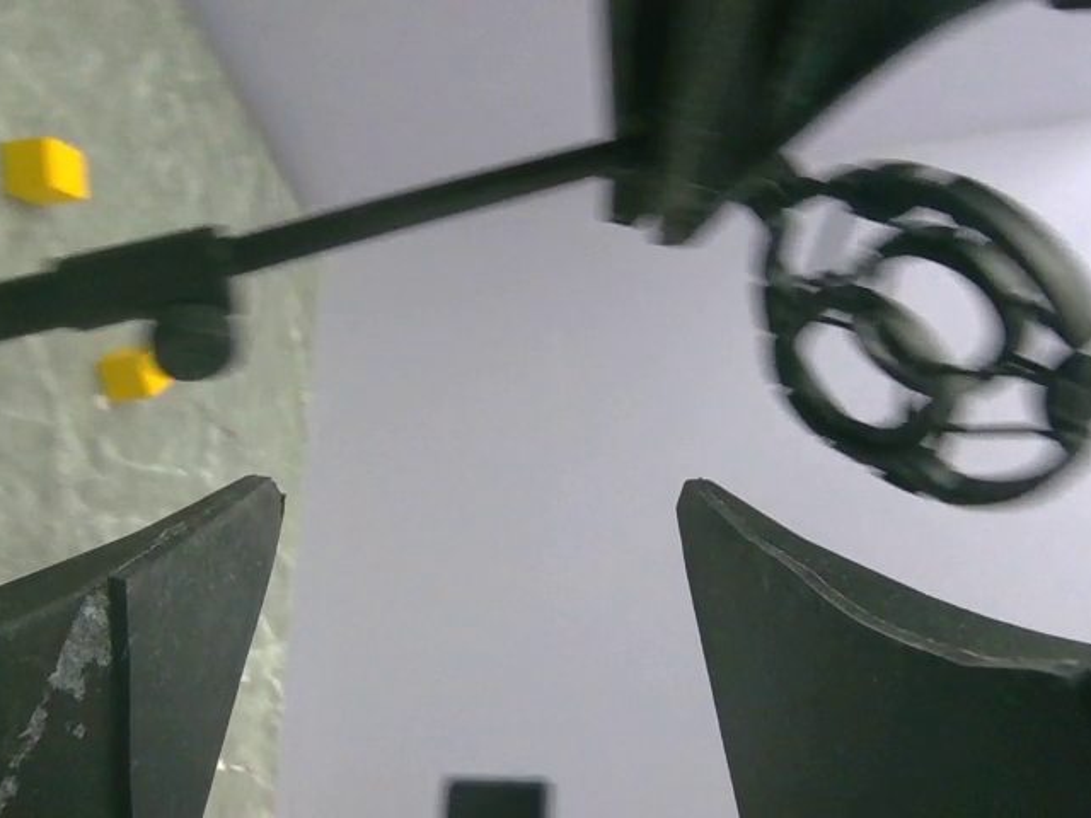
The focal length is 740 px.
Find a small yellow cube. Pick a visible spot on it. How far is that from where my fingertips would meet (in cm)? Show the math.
Where the fingertips would meet: at (474, 498), depth ~ 14.9 cm
Small yellow cube: at (45, 166), depth ~ 35.0 cm
Ahead = object depth - fingertip depth = 35.0 - 14.9 = 20.1 cm
Right of the fingertips ~ -21.3 cm
Down from the fingertips ~ -13.3 cm
Total distance = sqrt(ahead**2 + right**2 + down**2) = sqrt(20.1**2 + (-21.3)**2 + (-13.3)**2) = 32.2 cm
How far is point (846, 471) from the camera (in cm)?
62.9
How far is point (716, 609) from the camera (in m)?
0.124
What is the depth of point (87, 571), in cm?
9.4
